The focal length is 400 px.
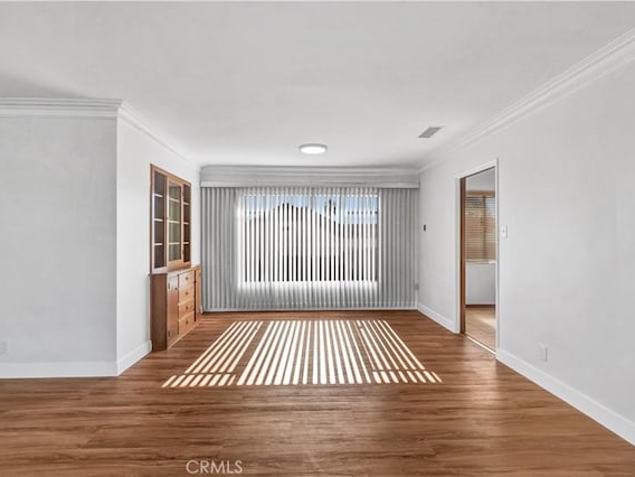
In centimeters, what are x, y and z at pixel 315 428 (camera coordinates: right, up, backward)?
(-1, -132, -277)

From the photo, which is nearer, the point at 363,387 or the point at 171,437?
the point at 171,437

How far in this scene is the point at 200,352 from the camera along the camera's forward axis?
15.2 ft

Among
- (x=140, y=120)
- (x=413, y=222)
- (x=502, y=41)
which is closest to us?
(x=502, y=41)

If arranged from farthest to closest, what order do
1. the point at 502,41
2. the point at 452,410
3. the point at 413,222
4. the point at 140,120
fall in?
the point at 413,222
the point at 140,120
the point at 452,410
the point at 502,41

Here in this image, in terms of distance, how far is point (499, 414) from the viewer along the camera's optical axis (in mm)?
3001

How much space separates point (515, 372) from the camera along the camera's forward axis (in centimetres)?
392

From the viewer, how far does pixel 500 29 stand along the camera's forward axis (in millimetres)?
2428

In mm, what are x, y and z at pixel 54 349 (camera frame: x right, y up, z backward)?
(-2507, -1058, -3721)

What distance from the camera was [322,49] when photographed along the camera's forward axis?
2.65m

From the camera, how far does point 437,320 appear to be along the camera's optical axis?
246 inches

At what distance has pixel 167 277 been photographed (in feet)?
15.5

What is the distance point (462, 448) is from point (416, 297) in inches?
195

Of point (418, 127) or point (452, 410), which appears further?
point (418, 127)

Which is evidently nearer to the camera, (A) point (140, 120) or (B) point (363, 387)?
(B) point (363, 387)

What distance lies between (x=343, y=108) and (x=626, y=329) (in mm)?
2838

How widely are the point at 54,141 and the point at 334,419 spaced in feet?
11.7

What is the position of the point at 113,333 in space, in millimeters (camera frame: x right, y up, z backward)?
(-1969, -911, -3781)

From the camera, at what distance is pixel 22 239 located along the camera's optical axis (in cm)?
369

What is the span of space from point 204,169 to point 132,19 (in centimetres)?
484

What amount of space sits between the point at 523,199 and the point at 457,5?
89.2 inches

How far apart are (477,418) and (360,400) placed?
89 centimetres

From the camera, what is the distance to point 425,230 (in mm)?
6889
